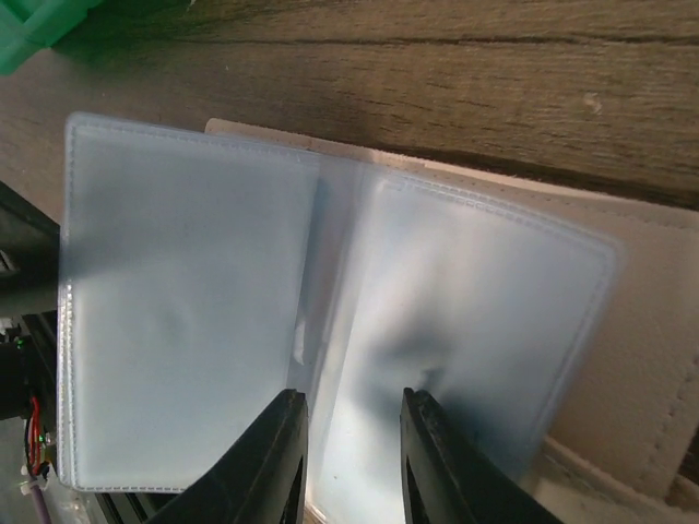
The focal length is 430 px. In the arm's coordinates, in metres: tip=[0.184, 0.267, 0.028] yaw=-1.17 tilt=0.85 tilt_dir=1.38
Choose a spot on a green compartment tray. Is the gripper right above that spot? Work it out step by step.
Green compartment tray: at (33, 24)
Spot straight below the gripper: (383, 404)
Gap right in the image: about -0.199 m
Gap up in the image: about 0.154 m
Image right, in the arm's axes = (cos(yaw), sin(yaw)) = (cos(-1.17), sin(-1.17)) = (0.390, -0.921)
Image up, in the arm's axes = (-sin(yaw), cos(yaw)) = (0.921, 0.390)
Move = gap right * image right + gap up * image up = -0.199 * (0.390, -0.921) + 0.154 * (0.921, 0.390) = (0.064, 0.243) m
Goal = tip + move = (0.184, 0.267) + (0.064, 0.243) = (0.248, 0.510) m
Distance to move = sqrt(0.064^2 + 0.243^2) = 0.251 m
Lined up (within 0.02 m)? 0.251 >= 0.02, so no
